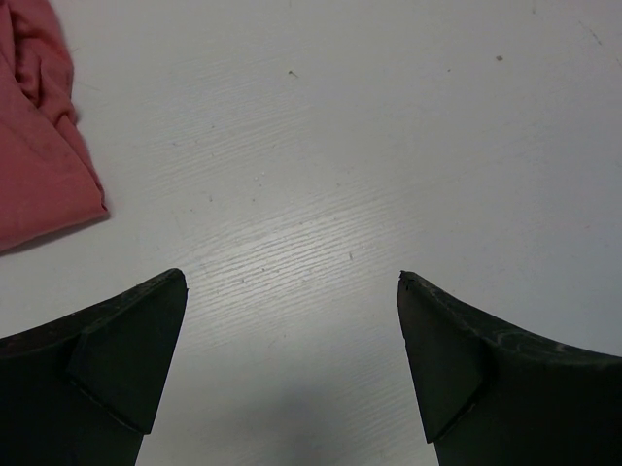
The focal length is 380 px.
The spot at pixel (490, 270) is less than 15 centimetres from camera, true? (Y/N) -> N
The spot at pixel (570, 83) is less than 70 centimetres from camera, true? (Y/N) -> Y
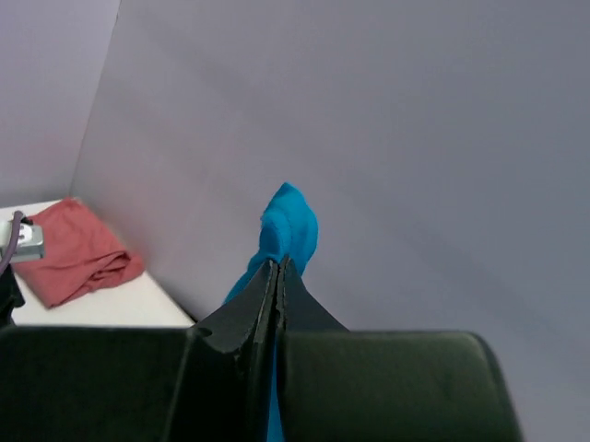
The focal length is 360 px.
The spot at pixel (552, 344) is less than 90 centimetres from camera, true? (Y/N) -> Y
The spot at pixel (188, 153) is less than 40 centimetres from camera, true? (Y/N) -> N
